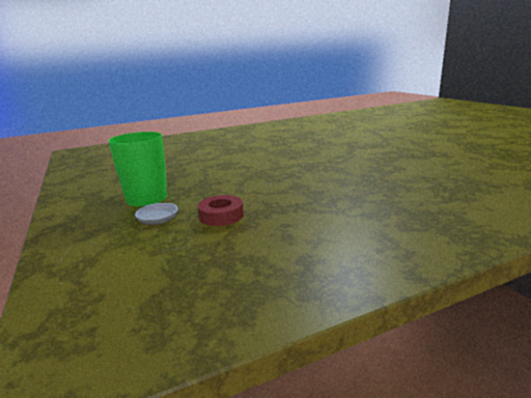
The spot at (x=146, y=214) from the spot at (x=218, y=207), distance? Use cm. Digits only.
10.2
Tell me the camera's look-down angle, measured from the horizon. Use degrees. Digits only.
22
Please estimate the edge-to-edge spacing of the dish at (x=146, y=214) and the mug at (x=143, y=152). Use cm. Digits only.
2.2
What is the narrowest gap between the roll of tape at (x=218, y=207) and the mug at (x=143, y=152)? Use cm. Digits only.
8.6
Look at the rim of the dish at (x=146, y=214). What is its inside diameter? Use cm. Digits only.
5.3
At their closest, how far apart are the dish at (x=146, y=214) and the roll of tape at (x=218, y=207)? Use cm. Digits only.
3.1
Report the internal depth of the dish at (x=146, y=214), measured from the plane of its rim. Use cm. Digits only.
0.7
